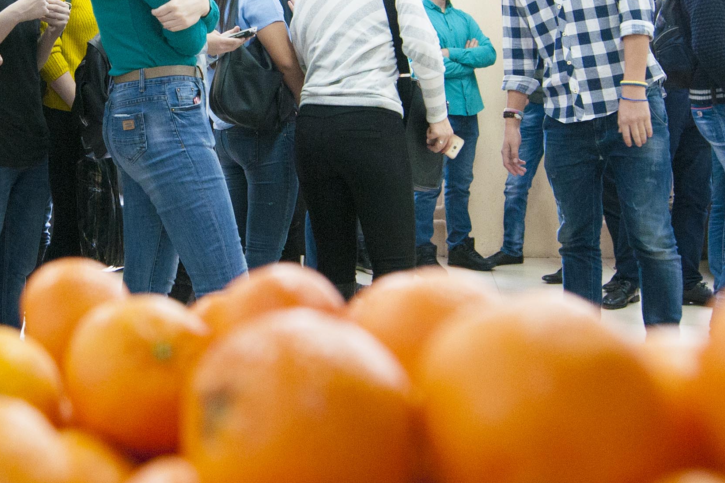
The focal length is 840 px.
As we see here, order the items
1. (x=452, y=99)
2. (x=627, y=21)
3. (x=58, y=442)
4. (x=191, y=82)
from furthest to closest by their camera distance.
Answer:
1. (x=452, y=99)
2. (x=627, y=21)
3. (x=191, y=82)
4. (x=58, y=442)

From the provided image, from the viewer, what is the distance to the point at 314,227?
1983 mm

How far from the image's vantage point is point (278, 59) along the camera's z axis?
6.68ft

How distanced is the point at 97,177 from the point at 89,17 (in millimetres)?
461

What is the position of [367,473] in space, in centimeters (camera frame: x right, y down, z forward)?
(0, 10, 37)

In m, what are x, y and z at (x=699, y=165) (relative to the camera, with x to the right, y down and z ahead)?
(1.39, -0.32, 3.59)

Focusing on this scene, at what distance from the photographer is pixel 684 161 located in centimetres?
359

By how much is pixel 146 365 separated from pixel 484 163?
467 cm

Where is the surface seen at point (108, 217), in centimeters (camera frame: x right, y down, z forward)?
(-68, -6, 220)

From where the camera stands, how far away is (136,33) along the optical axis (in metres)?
1.58

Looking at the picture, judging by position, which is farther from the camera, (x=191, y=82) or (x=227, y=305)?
(x=191, y=82)

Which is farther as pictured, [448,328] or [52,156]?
[52,156]

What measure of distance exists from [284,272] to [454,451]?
21 centimetres

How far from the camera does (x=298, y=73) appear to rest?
2065 millimetres

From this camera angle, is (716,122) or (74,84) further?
(716,122)

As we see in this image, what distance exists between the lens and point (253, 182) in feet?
7.57

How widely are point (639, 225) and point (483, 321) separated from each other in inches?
73.0

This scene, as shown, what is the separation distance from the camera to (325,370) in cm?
38

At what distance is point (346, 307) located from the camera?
0.59 metres

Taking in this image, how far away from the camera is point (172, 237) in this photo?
1594 mm

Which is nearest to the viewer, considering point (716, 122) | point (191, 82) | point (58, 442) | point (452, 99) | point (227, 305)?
point (58, 442)

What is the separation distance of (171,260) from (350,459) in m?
1.52

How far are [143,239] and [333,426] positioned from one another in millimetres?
1490
